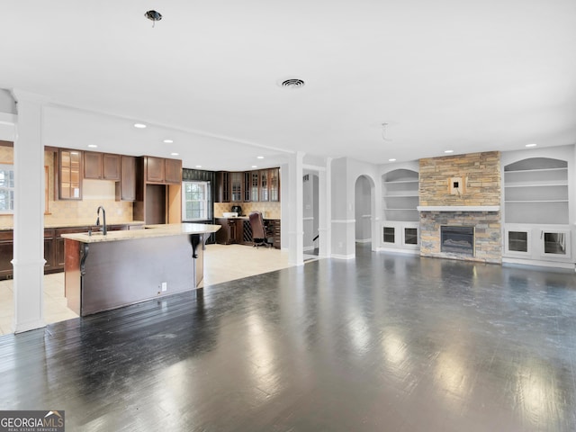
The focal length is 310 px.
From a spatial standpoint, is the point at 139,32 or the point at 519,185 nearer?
the point at 139,32

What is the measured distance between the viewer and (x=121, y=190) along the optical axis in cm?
710

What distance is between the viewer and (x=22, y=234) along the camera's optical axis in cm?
319

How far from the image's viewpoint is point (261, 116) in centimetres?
422

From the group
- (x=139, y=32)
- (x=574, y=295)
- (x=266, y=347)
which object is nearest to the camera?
(x=139, y=32)

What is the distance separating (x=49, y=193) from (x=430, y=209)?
8.41 metres

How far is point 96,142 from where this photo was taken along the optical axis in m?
5.79

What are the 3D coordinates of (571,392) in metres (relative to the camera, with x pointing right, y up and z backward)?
(1.91, -1.19, -2.10)

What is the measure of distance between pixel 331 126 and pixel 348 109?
2.72ft

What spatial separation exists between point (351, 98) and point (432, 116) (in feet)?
4.69

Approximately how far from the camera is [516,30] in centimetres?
220

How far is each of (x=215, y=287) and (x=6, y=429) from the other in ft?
10.1

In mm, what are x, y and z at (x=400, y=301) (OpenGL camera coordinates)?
(1491, -1135, -4137)

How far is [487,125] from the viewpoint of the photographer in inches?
186

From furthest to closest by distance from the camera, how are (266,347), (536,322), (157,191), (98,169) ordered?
(157,191)
(98,169)
(536,322)
(266,347)

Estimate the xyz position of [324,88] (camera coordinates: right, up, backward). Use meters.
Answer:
(0.38, 1.32, -3.24)

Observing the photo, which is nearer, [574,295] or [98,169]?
[574,295]

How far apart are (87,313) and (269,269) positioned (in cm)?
330

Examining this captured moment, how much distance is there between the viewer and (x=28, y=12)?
1974 mm

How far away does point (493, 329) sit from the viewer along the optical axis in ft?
10.5

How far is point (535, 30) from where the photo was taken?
2.20 meters

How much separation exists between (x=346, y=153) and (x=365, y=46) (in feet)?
15.8

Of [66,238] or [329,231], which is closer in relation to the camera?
[66,238]
